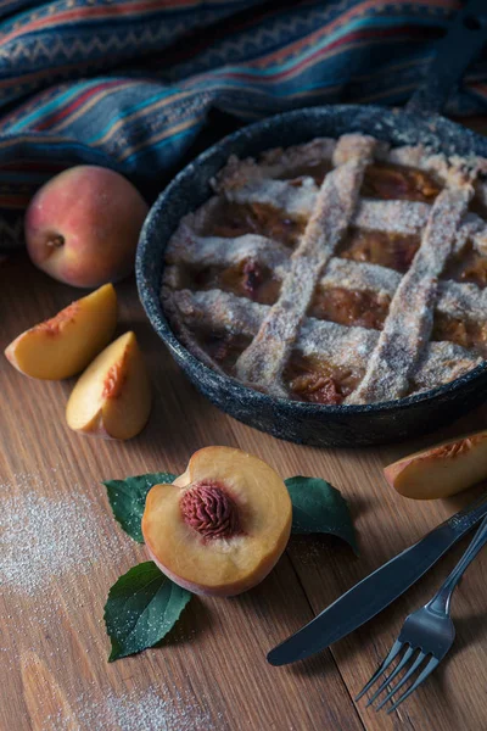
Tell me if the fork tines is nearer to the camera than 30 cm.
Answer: no
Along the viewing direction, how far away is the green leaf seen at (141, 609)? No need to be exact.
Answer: 65 cm
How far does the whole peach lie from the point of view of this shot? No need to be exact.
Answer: 75 cm
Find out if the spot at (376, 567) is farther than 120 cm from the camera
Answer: no
